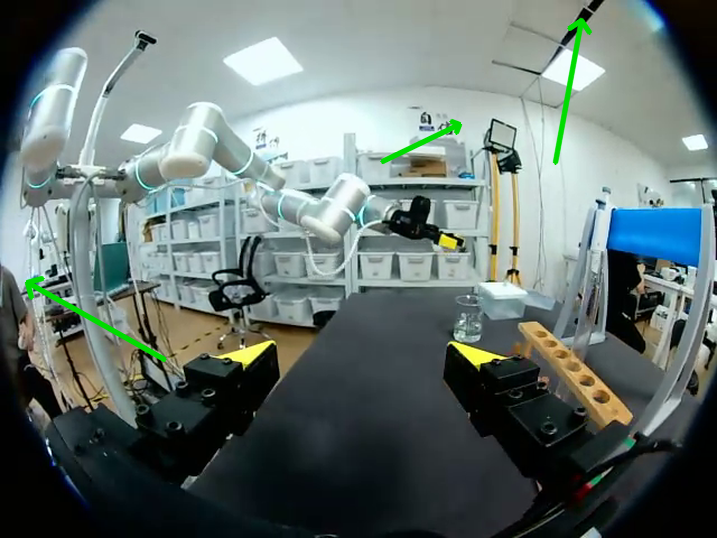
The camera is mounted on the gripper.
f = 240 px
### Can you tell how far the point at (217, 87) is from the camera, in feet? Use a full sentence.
The picture puts the point at (217, 87) at a depth of 5.7 feet.

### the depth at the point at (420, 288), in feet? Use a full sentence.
The estimated depth of the point at (420, 288) from the camera is 7.0 feet.

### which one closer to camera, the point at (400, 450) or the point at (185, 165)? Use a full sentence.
Looking at the point at (400, 450) and the point at (185, 165), what sits nearer the lens is the point at (400, 450).

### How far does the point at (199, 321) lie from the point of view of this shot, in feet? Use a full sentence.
The depth of the point at (199, 321) is 7.4 feet.

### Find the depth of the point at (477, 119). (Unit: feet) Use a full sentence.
The distance from the camera to the point at (477, 119) is 6.7 feet.

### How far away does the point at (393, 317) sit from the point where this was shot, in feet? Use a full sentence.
The point at (393, 317) sits 1.9 feet from the camera.

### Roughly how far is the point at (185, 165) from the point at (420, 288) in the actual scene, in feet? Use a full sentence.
The vector from the point at (185, 165) to the point at (420, 288) has a length of 6.6 feet.

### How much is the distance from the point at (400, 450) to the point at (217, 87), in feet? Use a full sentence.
The actual distance between the point at (400, 450) and the point at (217, 87) is close to 10.3 feet.

